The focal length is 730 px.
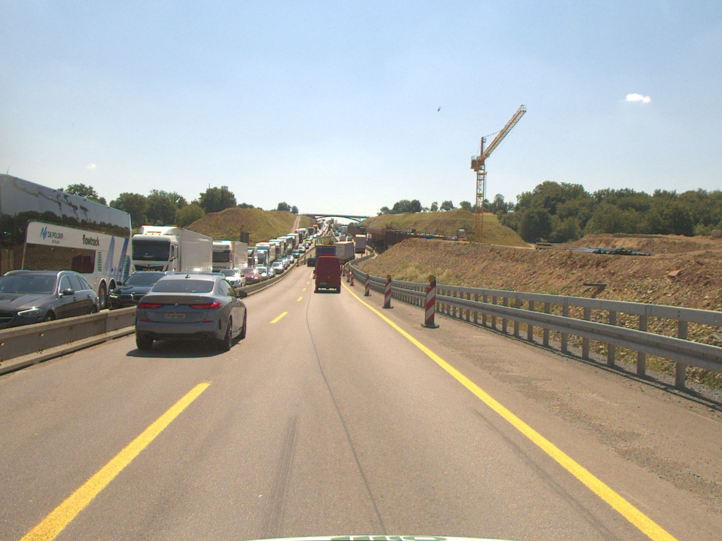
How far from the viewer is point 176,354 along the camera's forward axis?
13627mm

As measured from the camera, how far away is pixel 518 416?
808 cm

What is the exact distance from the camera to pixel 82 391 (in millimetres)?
9162

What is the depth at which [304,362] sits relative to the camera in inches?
498

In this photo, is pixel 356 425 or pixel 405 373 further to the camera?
pixel 405 373

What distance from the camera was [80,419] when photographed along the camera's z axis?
7.54m

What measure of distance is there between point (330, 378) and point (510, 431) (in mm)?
3964

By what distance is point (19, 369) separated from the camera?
35.4 ft

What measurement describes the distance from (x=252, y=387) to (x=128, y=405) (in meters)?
1.86

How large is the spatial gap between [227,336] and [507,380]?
17.1 ft

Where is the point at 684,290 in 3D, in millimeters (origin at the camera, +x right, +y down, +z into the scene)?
(11182, 653, 25394)

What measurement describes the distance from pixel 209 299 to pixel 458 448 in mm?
7400

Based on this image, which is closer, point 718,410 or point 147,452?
point 147,452

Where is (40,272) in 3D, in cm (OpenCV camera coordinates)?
(-745, 4, 1683)

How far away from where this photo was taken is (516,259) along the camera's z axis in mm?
52405

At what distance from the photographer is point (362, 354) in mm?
14080

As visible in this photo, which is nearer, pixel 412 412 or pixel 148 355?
pixel 412 412

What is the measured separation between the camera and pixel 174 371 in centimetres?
1122

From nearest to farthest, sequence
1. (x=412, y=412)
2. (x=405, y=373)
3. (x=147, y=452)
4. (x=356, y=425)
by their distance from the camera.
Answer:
(x=147, y=452) → (x=356, y=425) → (x=412, y=412) → (x=405, y=373)

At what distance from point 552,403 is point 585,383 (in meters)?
2.11

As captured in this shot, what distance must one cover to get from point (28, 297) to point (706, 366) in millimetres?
12534

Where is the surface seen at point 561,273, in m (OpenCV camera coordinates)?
(10.93, 0.15, 39.96)

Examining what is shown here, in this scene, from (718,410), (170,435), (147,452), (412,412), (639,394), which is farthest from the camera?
(639,394)
